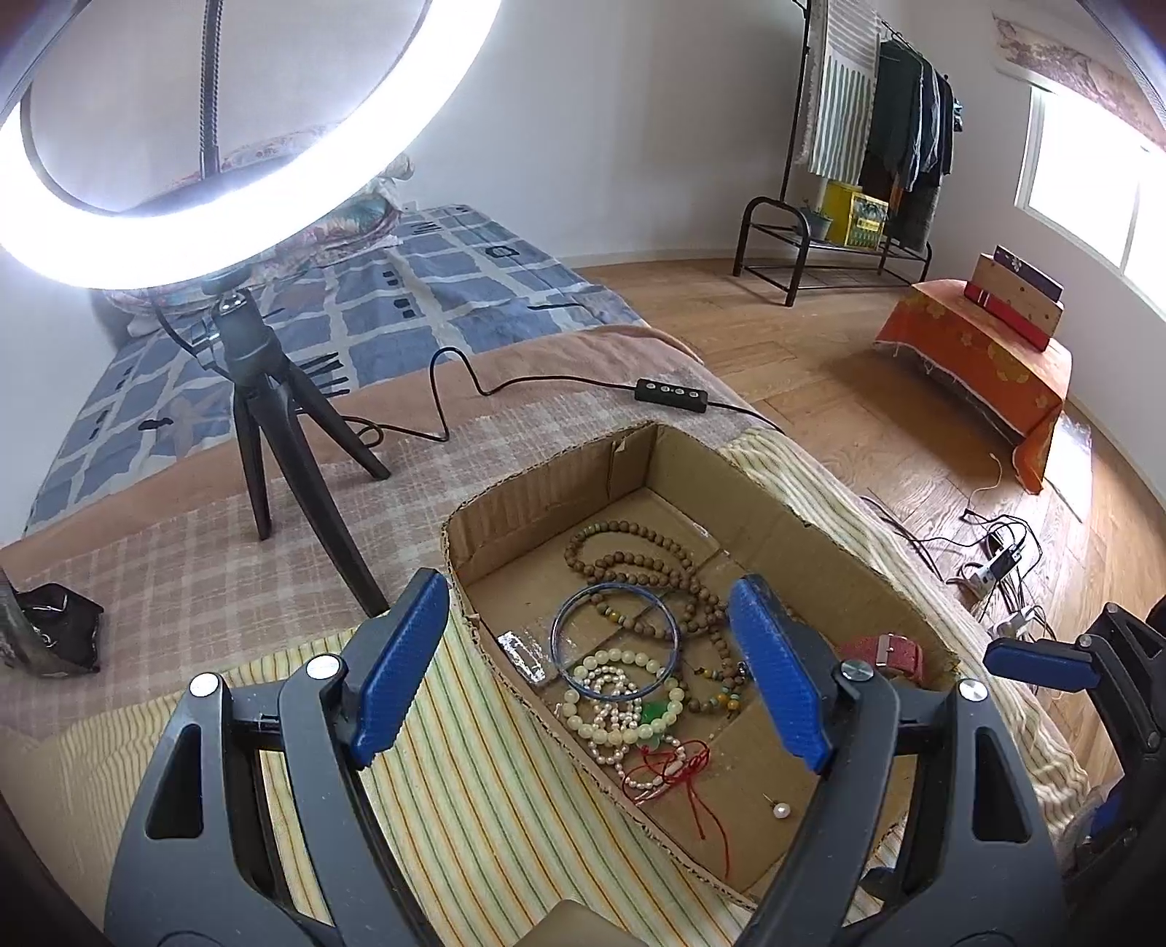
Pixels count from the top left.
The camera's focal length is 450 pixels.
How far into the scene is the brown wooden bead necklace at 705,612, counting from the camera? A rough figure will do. It's roughly 10 inches from the lens.
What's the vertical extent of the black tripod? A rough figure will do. Its top is 8 inches up.
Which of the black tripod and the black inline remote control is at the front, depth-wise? The black tripod, I think.
